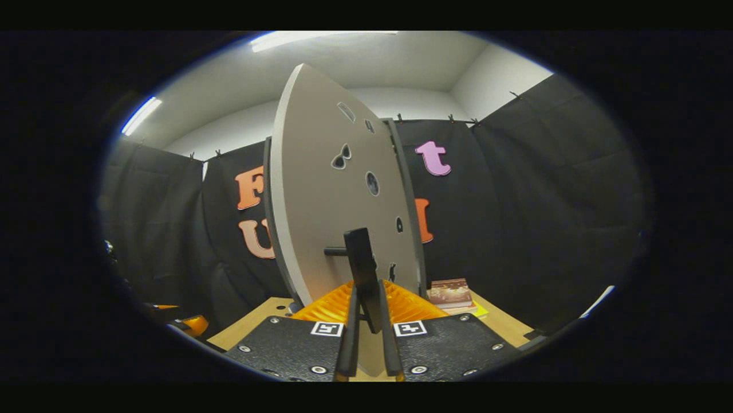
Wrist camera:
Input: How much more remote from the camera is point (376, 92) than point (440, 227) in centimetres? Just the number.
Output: 72
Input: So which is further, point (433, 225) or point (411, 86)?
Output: point (411, 86)
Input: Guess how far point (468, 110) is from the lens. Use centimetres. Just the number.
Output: 167
